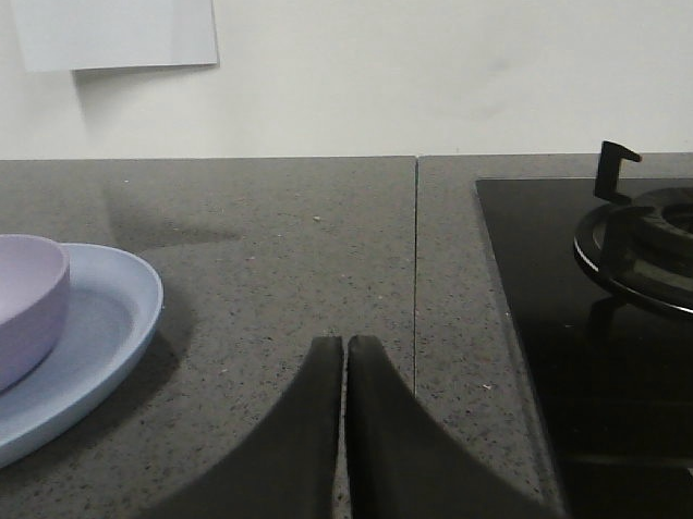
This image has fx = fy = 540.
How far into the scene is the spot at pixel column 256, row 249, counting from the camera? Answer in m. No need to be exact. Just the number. 0.44
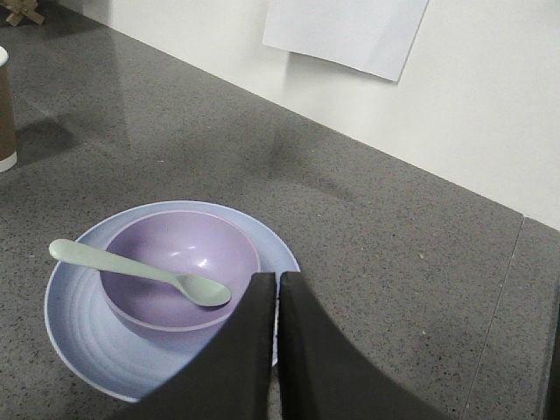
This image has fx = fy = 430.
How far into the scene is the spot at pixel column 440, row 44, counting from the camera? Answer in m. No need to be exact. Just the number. 0.57
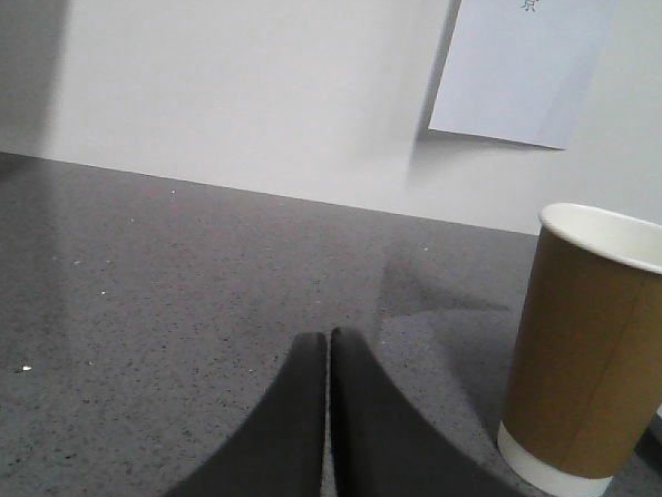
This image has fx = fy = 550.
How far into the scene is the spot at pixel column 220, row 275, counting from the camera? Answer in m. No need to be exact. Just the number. 0.42
